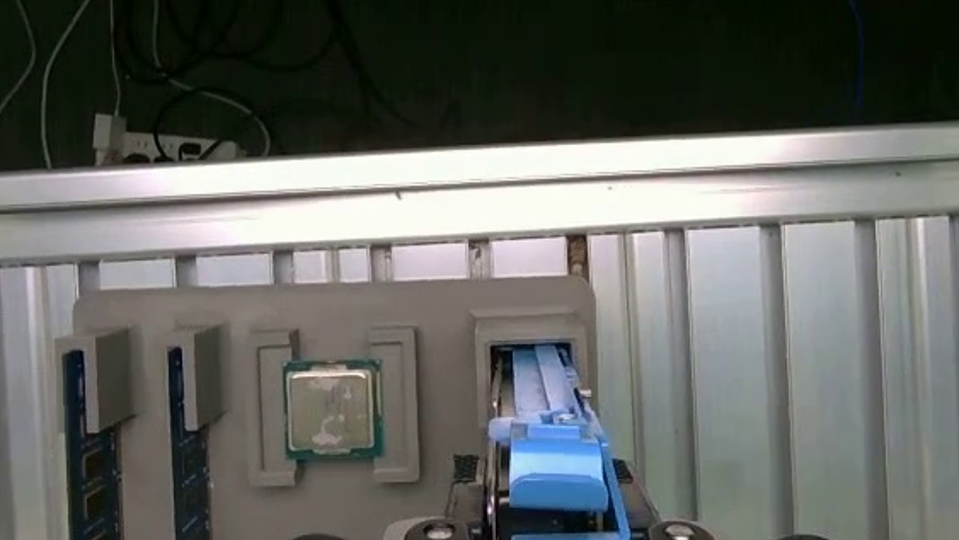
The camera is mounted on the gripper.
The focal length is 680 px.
the processor chip real width - 3.6 cm
distant one of the disk, the grey fixture - the grey fixture
range to the processor chip - 25.6 cm
